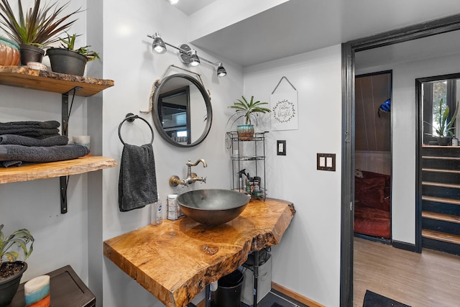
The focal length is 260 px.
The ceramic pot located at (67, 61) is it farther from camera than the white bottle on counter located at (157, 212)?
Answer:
No.
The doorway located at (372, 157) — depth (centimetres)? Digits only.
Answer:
283
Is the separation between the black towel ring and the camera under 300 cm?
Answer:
Yes.
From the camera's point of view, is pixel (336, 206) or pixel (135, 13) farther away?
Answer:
pixel (336, 206)
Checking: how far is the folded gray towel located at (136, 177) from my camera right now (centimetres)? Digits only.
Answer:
127
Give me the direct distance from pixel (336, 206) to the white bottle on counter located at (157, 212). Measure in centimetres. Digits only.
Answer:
114
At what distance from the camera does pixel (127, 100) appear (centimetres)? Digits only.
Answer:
133
